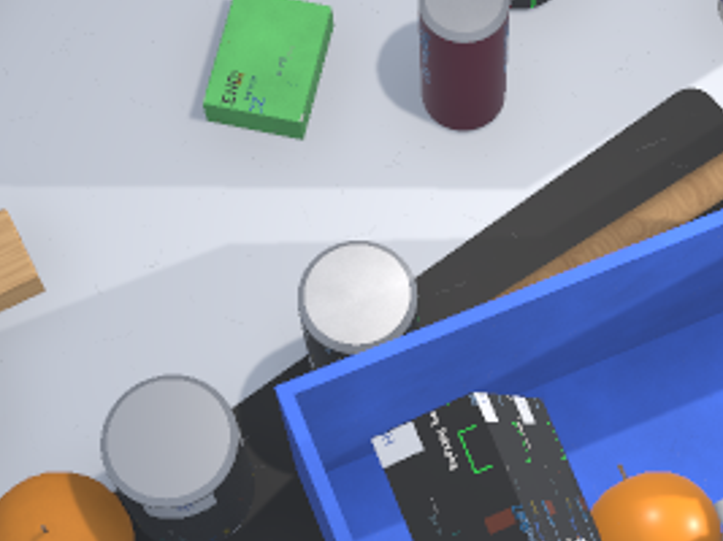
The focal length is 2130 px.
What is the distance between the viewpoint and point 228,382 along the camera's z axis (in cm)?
128.2

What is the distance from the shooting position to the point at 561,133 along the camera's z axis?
132.9cm

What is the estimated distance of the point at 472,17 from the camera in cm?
121.1

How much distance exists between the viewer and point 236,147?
1335mm

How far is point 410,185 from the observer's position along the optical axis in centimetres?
132.1

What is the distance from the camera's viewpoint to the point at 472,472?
3.394 ft
